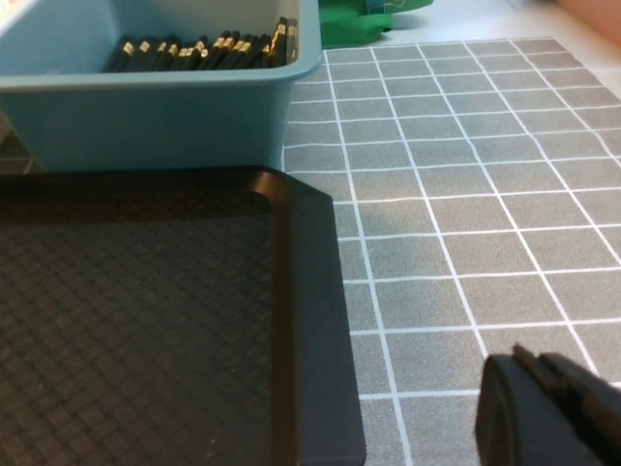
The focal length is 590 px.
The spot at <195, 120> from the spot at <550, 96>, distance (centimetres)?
30.2 cm
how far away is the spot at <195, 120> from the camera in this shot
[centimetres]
37.0 cm
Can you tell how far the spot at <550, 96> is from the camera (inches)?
19.4 in
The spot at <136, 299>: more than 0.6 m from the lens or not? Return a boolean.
False
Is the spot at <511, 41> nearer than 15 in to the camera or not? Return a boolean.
False
